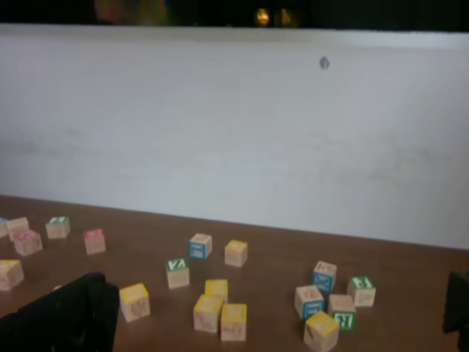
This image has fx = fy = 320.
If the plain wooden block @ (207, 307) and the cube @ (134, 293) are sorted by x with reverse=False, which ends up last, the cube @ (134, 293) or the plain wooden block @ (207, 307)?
the plain wooden block
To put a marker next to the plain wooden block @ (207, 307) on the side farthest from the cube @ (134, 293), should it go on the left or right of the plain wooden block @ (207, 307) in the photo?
right
